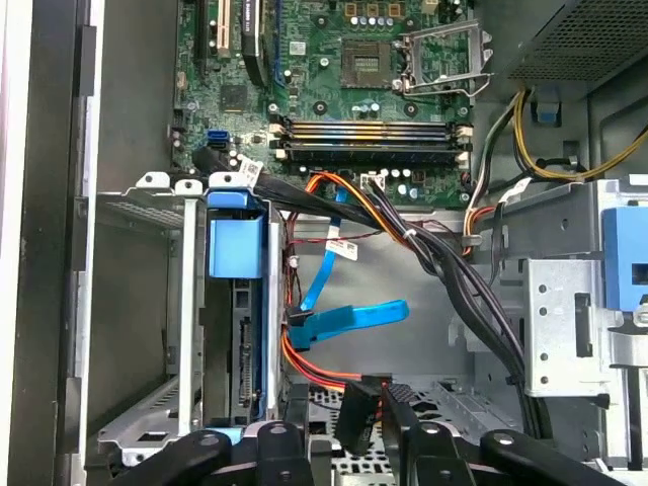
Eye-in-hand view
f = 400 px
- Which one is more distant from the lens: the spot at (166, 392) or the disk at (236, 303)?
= spot at (166, 392)
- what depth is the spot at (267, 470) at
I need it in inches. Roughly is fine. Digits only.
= 4
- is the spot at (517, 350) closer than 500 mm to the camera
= Yes
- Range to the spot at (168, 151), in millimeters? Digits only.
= 314
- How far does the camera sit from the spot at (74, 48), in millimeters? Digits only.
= 168
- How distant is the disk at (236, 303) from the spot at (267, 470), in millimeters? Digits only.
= 101
